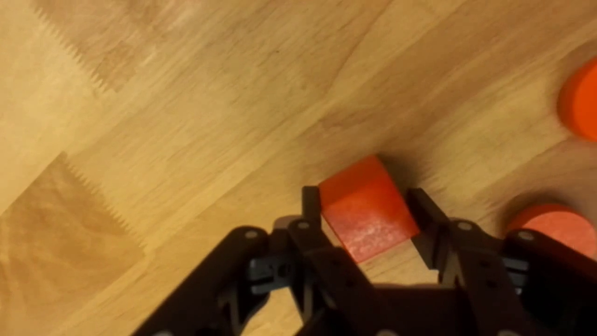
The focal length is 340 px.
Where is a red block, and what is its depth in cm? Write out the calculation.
Location: (366, 213)
Edge pixels: (342, 170), (387, 249)
Size in pixels = √((387 - 342)² + (249 - 170)²) = 91 px
Physical size ≈ 4.1 cm
Distance from the camera = focal length · physical size / size in pixels = 340 · 4.1 / 91 = 15.3 cm
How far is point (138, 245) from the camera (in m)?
0.21
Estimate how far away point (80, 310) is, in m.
0.23
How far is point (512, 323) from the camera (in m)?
0.07
